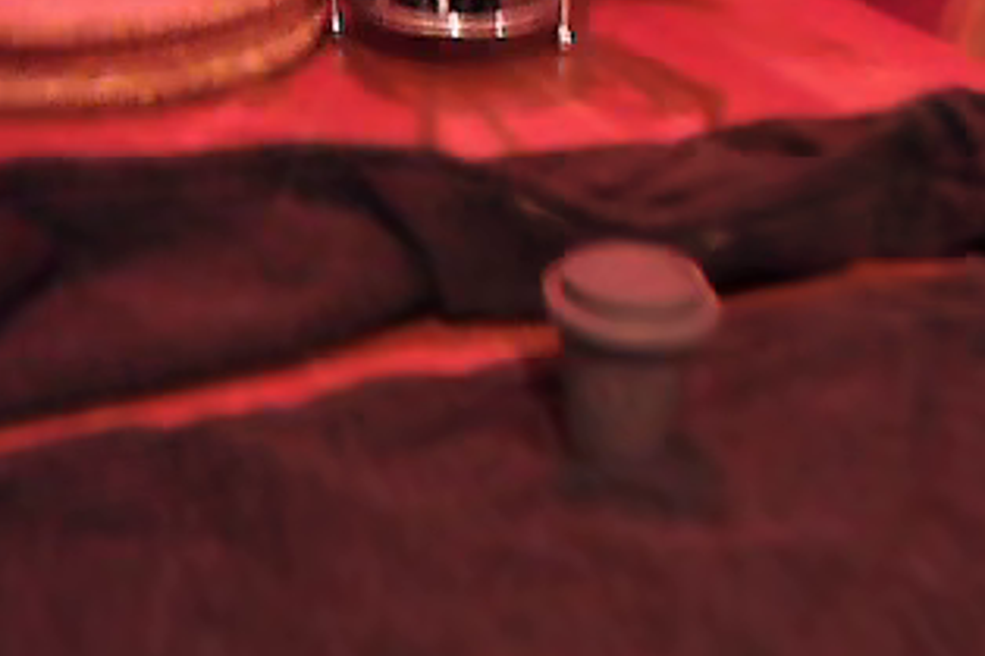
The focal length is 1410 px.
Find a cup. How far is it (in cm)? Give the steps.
Position in the image: (635, 306)
Edges: (621, 243), (656, 453)
Size in the image = √((656 − 621)² + (453 − 243)²) = 213 px
Real size ≈ 4.4 cm
Distance = focal length × real size / size in the image = 1410 × 4.4 / 213 = 29.1 cm
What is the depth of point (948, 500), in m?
0.293
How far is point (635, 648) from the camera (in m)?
0.251
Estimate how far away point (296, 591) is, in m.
0.257
